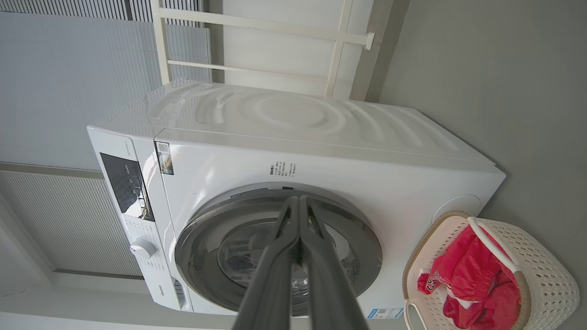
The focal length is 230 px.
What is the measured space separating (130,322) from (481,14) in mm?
2576

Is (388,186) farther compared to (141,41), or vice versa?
(141,41)

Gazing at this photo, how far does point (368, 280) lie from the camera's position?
566mm

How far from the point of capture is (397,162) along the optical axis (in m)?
0.428

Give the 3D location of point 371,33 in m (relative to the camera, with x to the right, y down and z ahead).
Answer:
(0.341, -0.579, 1.004)

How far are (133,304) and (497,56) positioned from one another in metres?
2.555

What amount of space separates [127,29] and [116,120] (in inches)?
36.44

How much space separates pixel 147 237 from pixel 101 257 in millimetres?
1872

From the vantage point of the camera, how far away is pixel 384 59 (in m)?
0.984

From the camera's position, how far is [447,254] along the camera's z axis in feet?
1.568

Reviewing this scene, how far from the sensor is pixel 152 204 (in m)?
0.480

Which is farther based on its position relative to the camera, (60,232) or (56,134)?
(60,232)

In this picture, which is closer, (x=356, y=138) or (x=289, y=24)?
(x=356, y=138)

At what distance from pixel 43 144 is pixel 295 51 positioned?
63.85 inches

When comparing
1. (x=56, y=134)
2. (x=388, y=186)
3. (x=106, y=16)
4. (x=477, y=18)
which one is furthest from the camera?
(x=56, y=134)

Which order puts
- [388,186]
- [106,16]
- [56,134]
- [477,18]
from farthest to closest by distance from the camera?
[56,134], [106,16], [477,18], [388,186]

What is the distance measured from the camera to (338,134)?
0.507 metres

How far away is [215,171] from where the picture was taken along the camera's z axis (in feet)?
1.396

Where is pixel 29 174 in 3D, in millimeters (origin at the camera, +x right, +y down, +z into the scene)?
(-1729, 60, 1374)

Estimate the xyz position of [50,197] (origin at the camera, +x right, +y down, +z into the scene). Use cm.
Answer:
(-168.6, 22.3, 148.0)

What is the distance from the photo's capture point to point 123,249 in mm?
1760

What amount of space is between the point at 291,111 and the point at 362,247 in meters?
0.370

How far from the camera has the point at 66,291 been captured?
1801 mm
